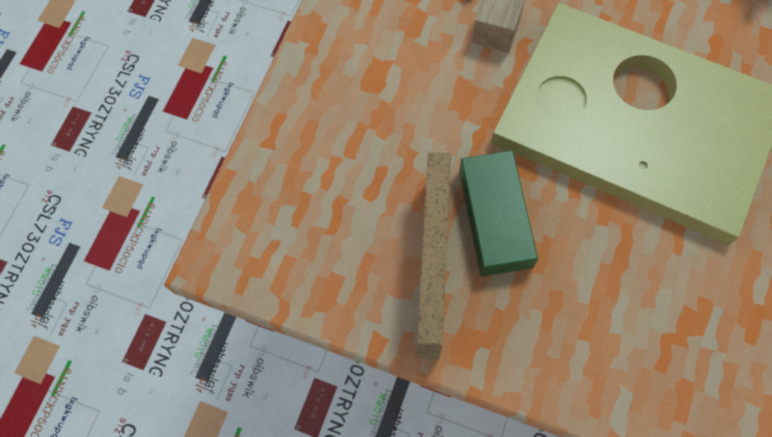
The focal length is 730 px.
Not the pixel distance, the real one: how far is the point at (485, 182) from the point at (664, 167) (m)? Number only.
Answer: 0.137
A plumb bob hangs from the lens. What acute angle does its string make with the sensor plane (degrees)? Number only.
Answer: 70
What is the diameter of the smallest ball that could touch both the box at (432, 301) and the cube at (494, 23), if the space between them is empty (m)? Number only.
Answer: 0.131
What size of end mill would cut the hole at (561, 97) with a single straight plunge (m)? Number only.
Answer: 0.040
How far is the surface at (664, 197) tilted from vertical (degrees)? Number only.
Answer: 90
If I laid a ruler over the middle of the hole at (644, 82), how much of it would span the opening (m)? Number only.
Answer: 0.050
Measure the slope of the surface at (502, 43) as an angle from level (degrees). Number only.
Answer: 90
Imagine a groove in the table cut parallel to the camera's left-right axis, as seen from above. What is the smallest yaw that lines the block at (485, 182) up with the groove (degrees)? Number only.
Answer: 81
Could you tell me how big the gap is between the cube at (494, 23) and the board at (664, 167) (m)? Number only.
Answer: 0.020
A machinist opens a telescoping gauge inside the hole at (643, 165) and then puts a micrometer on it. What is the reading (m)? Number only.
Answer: 0.007
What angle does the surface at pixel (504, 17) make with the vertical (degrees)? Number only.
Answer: 90
